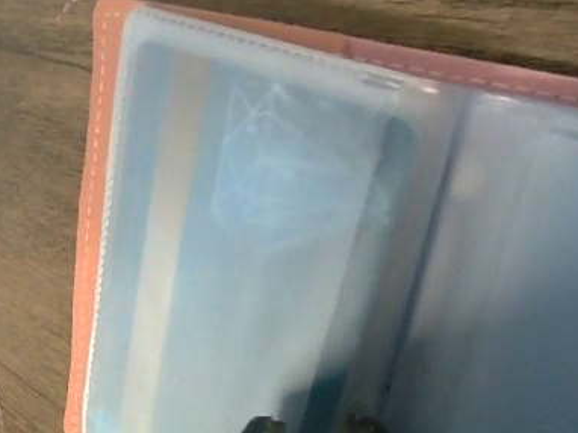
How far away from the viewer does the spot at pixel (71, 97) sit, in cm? The spot at pixel (71, 97) is at a depth of 14 cm.
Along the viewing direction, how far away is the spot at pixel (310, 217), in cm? The spot at pixel (310, 217) lies at roughly 9 cm from the camera.
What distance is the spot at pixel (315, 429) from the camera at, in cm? Measured from the camera, the spot at pixel (315, 429) is 10 cm away.
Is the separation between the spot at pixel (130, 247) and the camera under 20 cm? yes
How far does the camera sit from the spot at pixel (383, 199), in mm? The camera sees the spot at pixel (383, 199) at a depth of 85 mm.
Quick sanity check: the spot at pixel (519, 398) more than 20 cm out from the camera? no
